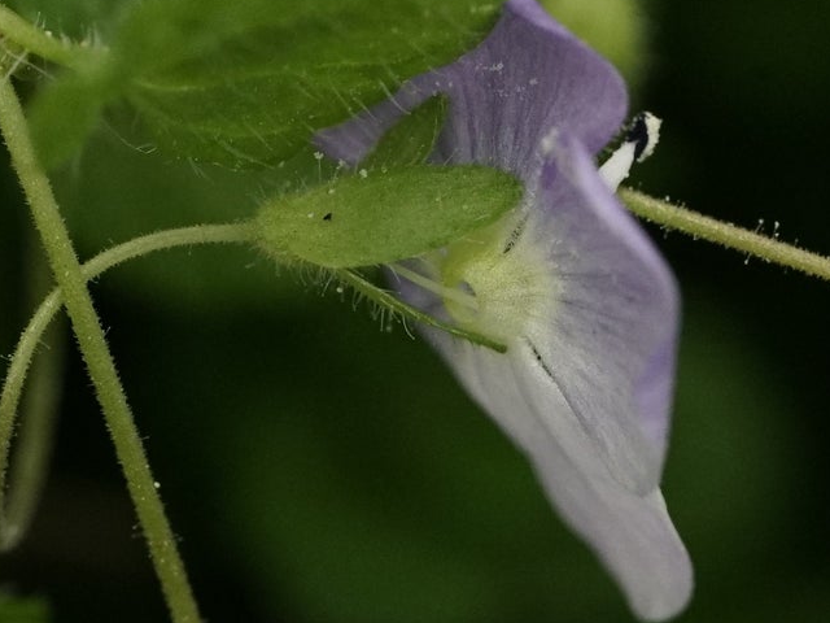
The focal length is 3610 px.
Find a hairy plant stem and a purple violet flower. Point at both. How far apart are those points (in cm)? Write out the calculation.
Hairy plant stem: pixel (118, 419), depth ≈ 6.4 cm
Purple violet flower: pixel (554, 290), depth ≈ 6.4 cm
Offset across the image ≈ 0.8 cm
Depth offset = 6.4 - 6.4 = 0.0 cm
Total distance = √(offset across the image² + depth offset²) = √(0.8² + 0.0²) = 0.8 cm
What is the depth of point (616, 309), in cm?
6.2
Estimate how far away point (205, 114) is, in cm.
6.2
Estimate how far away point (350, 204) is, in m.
0.062
